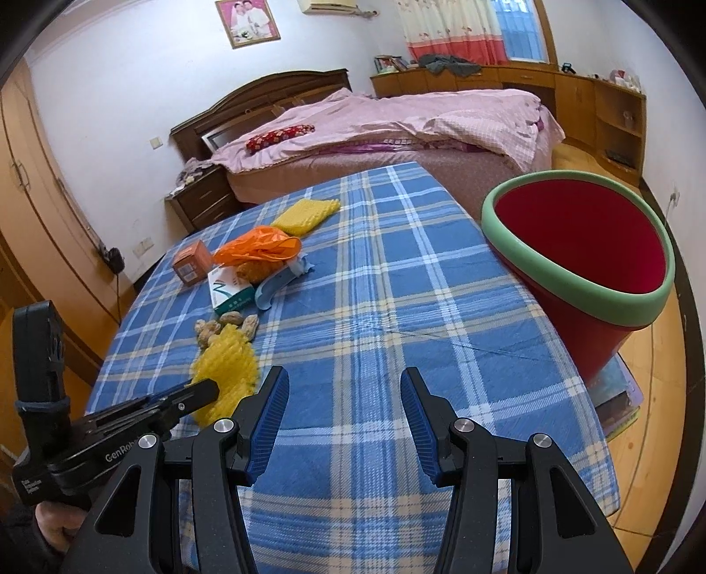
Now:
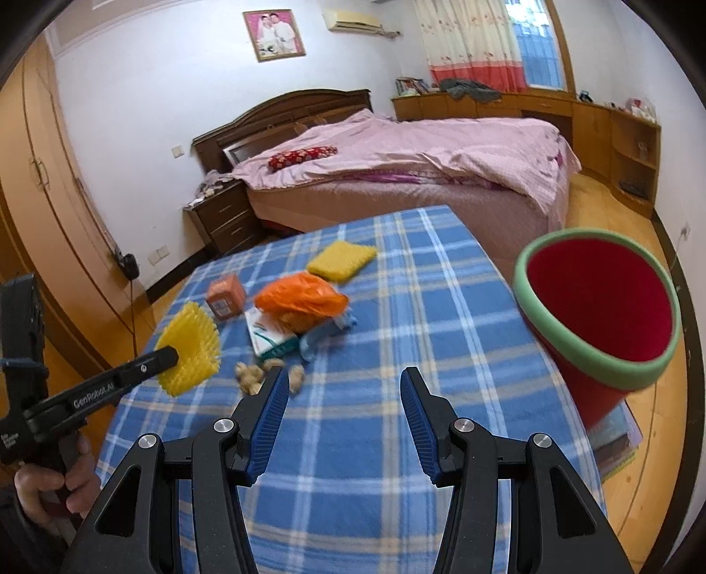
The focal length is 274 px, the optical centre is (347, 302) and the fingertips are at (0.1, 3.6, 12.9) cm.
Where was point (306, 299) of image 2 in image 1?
[260, 247]
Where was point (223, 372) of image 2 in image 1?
[186, 333]
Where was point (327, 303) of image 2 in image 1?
[281, 249]
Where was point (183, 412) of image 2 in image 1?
[148, 377]
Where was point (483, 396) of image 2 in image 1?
[449, 331]
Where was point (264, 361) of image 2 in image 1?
[221, 315]
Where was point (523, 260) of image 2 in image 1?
[491, 198]
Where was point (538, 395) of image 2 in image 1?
[514, 328]
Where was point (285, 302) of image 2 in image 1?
[240, 253]
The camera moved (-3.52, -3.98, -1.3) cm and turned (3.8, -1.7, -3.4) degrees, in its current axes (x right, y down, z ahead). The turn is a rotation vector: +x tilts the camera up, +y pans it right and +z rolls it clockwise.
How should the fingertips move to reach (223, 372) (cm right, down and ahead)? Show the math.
In image 1: (186, 333)
Lens distortion: too large to triangulate
Depth ~ 29.6 cm
Right of the camera ~ -14.8 cm
Down from the camera ~ 8.4 cm
From the fingertips = (right, down, depth) - fingertips = (-14.8, 8.4, 29.6) - (0.1, 3.6, 12.9) = (-14.9, 4.8, 16.7) cm
Would the fingertips close on that exact spot? no
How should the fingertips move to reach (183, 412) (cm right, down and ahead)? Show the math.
In image 1: (148, 377)
Lens distortion: too large to triangulate
Depth ~ 26.0 cm
Right of the camera ~ -19.2 cm
Down from the camera ~ 13.0 cm
From the fingertips = (right, down, depth) - fingertips = (-19.2, 13.0, 26.0) - (0.1, 3.6, 12.9) = (-19.3, 9.4, 13.1) cm
Would the fingertips close on that exact spot? no
